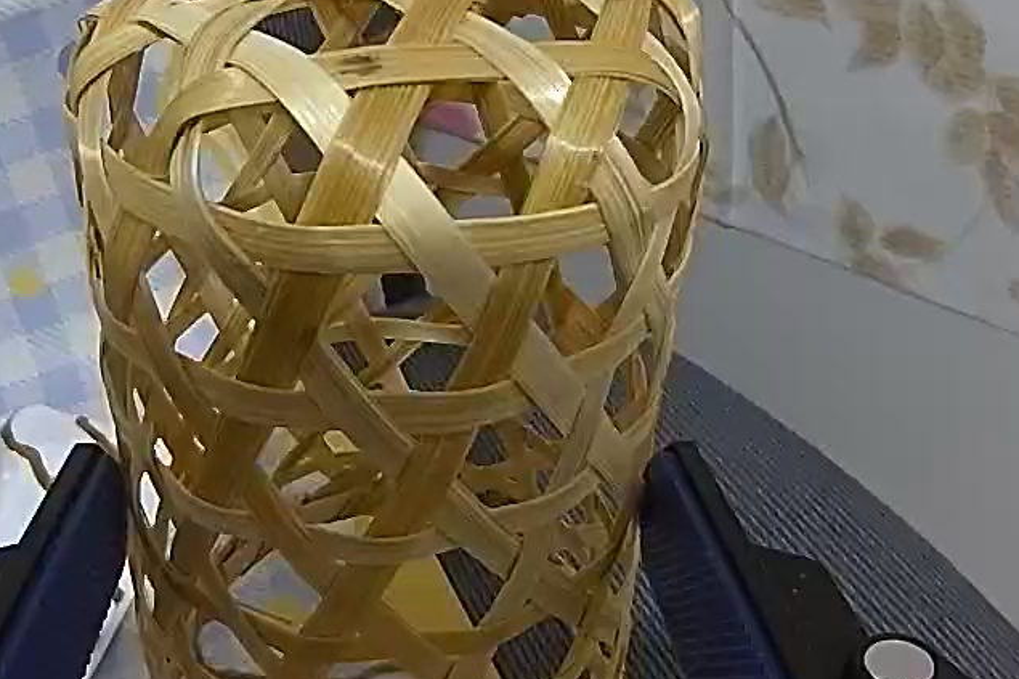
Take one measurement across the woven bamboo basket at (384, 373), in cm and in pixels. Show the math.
True span ≈ 5.9 cm
Edges: (116, 428), (657, 406)
Span in the image = √((657 − 116)² + (428 − 406)²) = 541 px
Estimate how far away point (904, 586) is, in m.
0.207
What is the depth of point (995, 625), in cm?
18.9
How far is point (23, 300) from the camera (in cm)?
34.5
